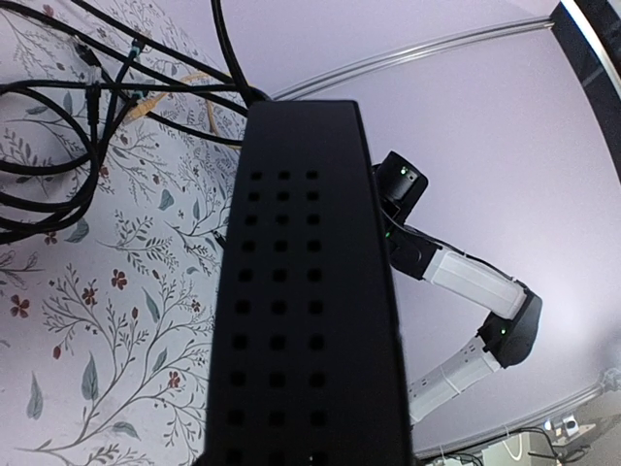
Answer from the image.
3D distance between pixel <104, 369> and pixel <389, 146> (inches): 29.9
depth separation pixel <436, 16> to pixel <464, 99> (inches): 4.1
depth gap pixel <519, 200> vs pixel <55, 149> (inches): 20.4
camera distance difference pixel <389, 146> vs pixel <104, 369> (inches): 23.9
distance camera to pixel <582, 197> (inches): 26.3
